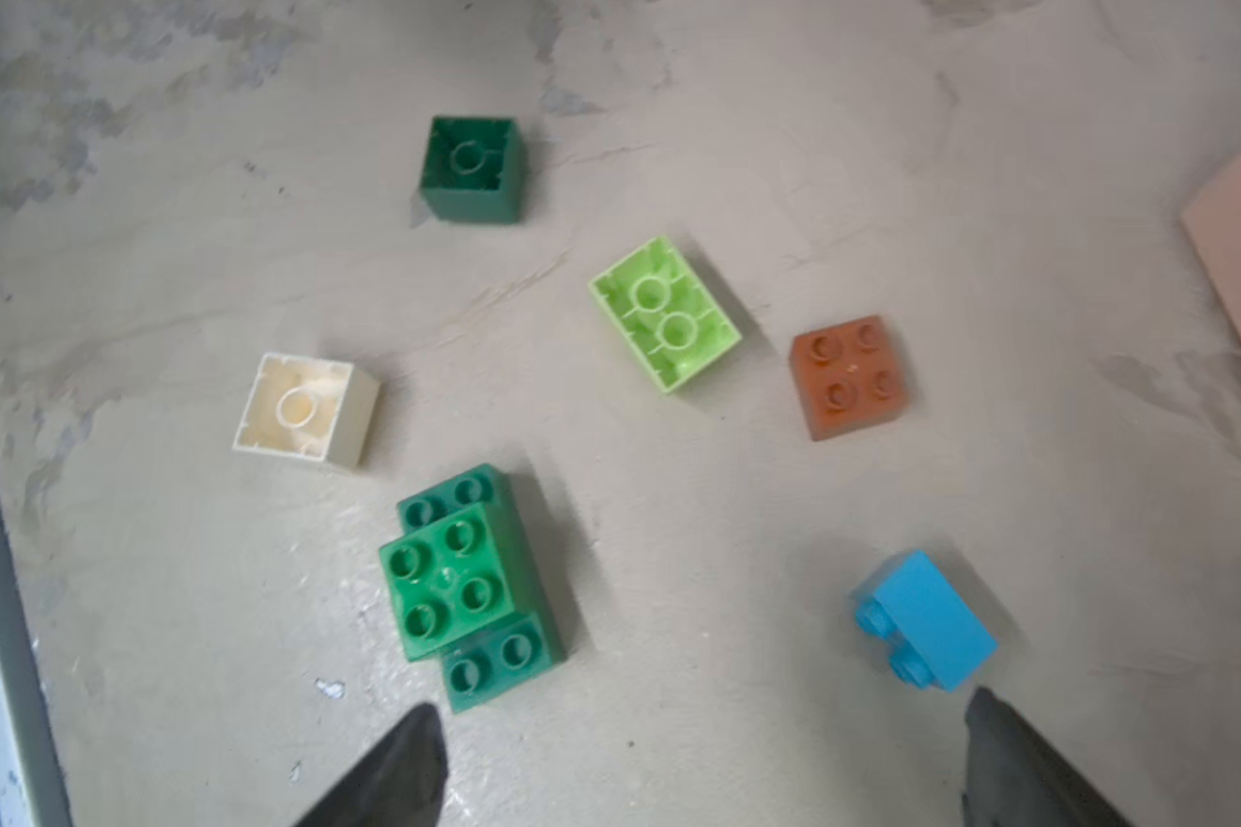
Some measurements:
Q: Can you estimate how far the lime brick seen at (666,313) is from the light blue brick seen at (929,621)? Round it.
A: Approximately 12cm
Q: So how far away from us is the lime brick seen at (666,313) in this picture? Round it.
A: Approximately 23cm
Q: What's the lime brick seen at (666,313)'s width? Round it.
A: Approximately 5cm
